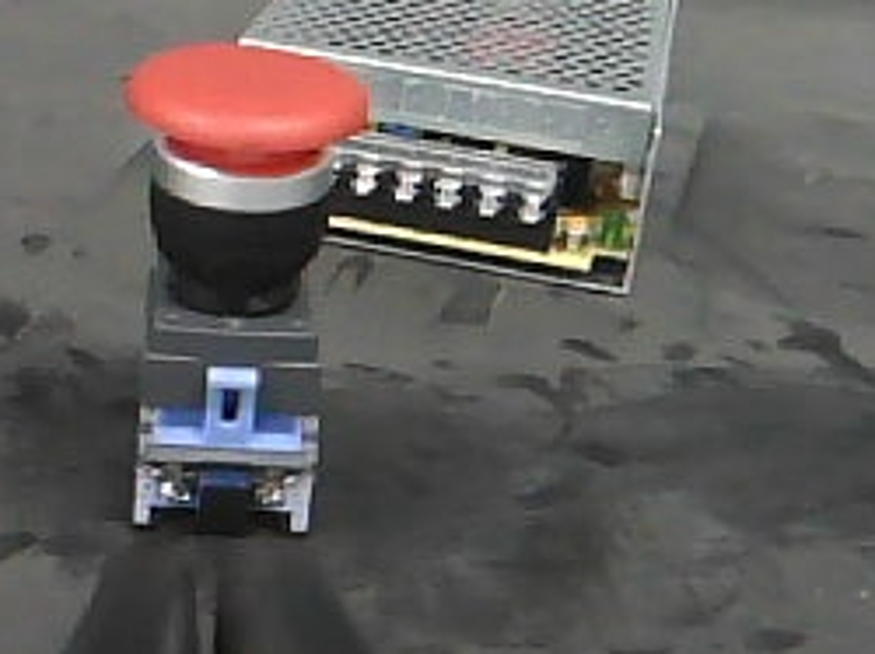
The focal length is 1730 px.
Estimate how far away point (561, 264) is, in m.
0.384
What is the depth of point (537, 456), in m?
0.321
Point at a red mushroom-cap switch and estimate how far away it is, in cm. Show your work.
Position in the image: (232, 106)
Edge pixels: (126, 93), (365, 127)
Apparent size = √((365 − 126)² + (127 − 93)²) = 241 px
Real size ≈ 3.8 cm
Distance from the camera = focal length × real size / apparent size = 1730 × 3.8 / 241 = 27.3 cm
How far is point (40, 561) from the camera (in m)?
0.281
